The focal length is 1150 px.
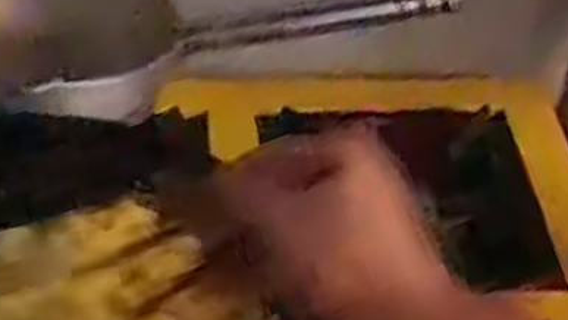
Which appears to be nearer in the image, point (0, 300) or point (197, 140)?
point (0, 300)

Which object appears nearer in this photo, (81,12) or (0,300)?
(0,300)

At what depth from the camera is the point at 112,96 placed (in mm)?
735

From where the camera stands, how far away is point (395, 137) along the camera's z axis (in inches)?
32.74

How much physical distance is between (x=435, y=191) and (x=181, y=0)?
0.849 ft

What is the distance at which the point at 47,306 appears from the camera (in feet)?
1.949

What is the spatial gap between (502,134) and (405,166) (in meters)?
0.073

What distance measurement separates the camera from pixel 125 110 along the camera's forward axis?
2.425ft

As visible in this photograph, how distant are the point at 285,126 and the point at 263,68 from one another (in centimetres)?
4.6

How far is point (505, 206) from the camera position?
0.834 metres

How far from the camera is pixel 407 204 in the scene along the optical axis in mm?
831

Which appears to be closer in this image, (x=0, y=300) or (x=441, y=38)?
(x=0, y=300)

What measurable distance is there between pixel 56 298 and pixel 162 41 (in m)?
0.252

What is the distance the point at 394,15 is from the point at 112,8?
0.196m

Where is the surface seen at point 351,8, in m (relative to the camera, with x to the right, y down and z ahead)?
(0.047, -0.106, 0.805)

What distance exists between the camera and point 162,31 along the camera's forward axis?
79.3 cm

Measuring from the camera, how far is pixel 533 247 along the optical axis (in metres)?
0.833

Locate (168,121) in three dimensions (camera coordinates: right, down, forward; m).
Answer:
(-0.079, -0.027, 0.788)

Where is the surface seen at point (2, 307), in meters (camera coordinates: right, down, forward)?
(-0.145, 0.076, 0.591)

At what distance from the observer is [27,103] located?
2.311ft

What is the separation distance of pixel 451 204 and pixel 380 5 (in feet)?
0.501
